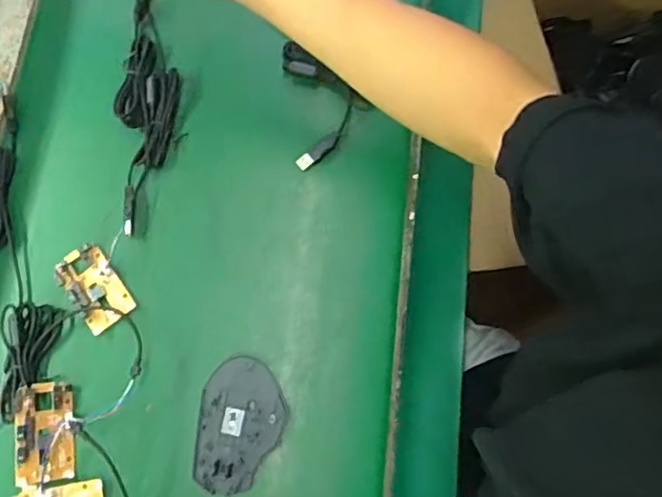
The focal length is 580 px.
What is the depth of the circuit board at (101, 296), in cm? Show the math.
Edge pixels: (69, 252), (116, 323)
Real size ≈ 7.6 cm
Apparent size = √((116 - 69)² + (323 - 252)²) = 85 px
Distance from the camera = focal length · real size / apparent size = 580 · 7.6 / 85 = 51.9 cm
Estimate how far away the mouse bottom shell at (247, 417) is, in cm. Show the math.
Edge pixels: (249, 355), (230, 496)
Real size ≈ 11.8 cm
Apparent size = √((249 - 230)² + (496 - 355)²) = 142 px
Distance from the camera = focal length · real size / apparent size = 580 · 11.8 / 142 = 48.2 cm
